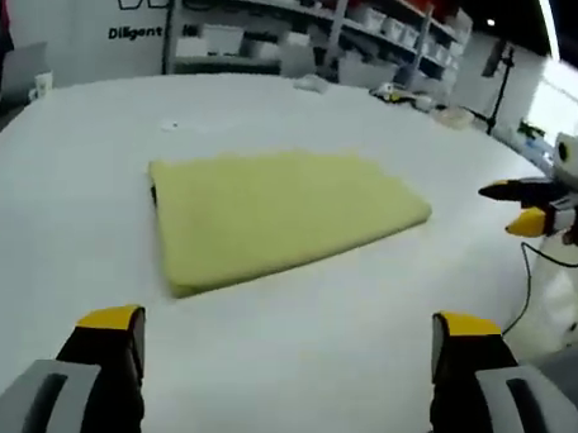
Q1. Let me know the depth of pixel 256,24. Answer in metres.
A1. Pixel 256,24 sits about 2.309 metres away.

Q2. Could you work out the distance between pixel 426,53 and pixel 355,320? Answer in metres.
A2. They're about 4.224 metres apart.

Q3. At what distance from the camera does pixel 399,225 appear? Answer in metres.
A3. About 0.347 metres from the camera.

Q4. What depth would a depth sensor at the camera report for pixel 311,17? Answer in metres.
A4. It's 2.445 metres away.

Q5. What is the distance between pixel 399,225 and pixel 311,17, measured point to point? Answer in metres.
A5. It's about 3.096 metres.

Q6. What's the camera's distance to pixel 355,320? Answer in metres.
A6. It's 0.221 metres away.

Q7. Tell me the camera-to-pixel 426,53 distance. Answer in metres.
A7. Approximately 3.040 metres.

